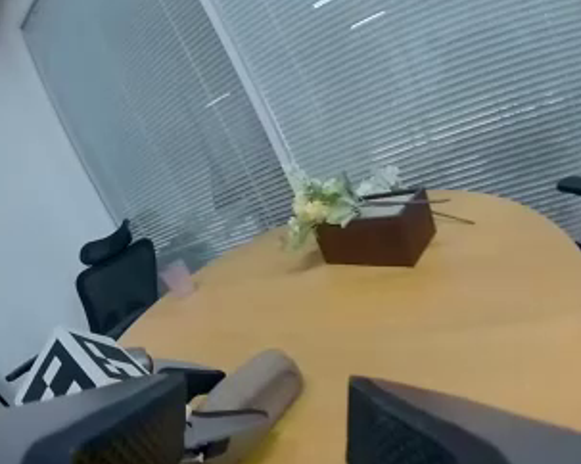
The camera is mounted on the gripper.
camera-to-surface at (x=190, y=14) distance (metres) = 0.855
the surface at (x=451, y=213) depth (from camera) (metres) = 0.585
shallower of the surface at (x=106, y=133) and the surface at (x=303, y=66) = surface at (x=303, y=66)
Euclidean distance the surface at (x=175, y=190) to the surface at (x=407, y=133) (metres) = 0.953
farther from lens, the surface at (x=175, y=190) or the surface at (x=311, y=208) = surface at (x=175, y=190)
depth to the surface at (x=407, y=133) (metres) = 0.828
